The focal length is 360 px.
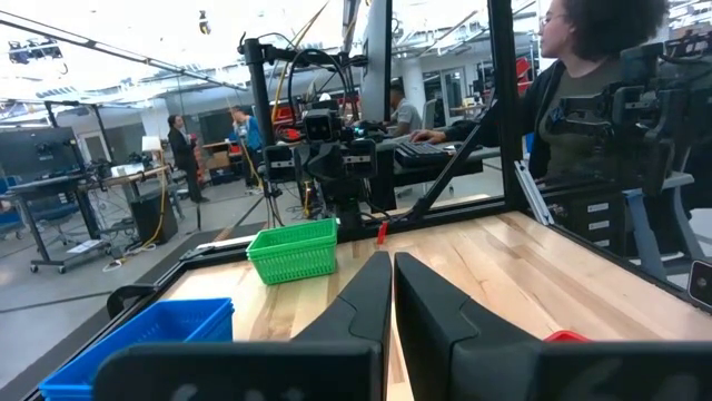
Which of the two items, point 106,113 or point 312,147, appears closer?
point 312,147

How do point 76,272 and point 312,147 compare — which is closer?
point 312,147

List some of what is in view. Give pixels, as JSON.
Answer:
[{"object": "person", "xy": [579, 77]}]

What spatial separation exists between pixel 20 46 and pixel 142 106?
1.227 m

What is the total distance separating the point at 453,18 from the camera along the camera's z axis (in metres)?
3.802

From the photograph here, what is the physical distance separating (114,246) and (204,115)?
1827mm

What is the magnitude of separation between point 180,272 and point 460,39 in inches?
155.46

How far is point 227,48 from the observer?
3967 millimetres

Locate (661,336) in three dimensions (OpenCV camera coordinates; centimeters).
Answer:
(28.0, 12.3, 33.0)

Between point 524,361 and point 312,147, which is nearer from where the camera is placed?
point 524,361

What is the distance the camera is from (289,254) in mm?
566

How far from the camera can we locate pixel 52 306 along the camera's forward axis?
2431mm

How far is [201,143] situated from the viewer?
14.506 feet

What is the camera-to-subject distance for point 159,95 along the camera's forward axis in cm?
424.2

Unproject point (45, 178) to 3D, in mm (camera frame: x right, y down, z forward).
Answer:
(-3045, -244, 3454)

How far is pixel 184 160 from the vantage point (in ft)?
13.582

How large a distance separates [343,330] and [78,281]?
3517mm

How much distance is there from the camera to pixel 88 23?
365.2cm
